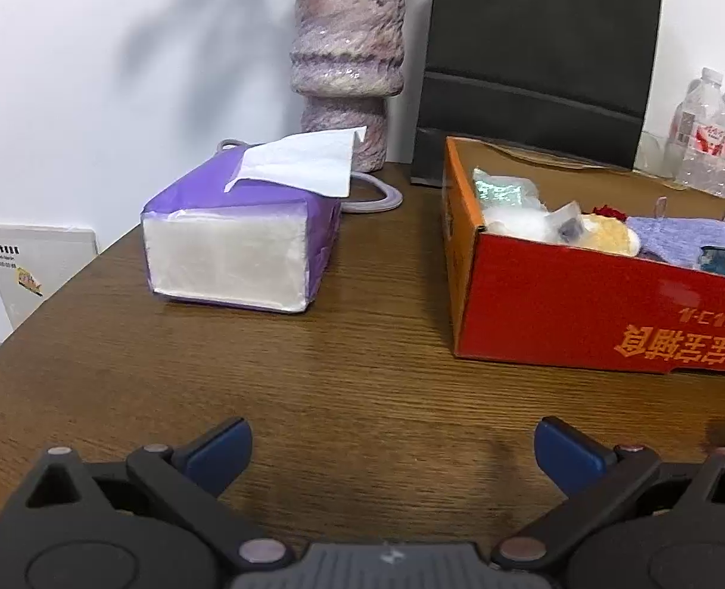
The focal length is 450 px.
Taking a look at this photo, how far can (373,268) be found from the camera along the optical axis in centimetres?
30.8

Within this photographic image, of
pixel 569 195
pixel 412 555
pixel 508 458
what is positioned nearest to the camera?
pixel 412 555

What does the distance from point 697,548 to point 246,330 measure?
0.749 ft

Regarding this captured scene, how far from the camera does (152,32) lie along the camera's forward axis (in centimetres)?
54.2

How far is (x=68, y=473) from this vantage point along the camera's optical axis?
0.073 meters

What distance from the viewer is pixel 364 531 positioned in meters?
0.142

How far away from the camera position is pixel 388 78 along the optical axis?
1.465 feet

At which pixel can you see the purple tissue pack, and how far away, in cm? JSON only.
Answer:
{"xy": [236, 245], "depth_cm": 23.2}

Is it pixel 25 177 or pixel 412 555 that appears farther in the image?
pixel 25 177

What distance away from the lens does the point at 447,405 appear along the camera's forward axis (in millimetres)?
197

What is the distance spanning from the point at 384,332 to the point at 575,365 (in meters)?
0.107

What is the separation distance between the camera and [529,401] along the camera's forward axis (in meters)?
0.199

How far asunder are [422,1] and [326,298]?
428 millimetres

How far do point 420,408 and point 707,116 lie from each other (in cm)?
56.4

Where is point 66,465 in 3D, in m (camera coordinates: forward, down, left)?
(0.075, 0.036, 0.065)

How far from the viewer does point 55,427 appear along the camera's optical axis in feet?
0.548

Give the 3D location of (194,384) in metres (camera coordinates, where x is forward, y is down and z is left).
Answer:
(0.202, 0.043, 0.082)

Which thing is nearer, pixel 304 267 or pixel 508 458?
pixel 508 458
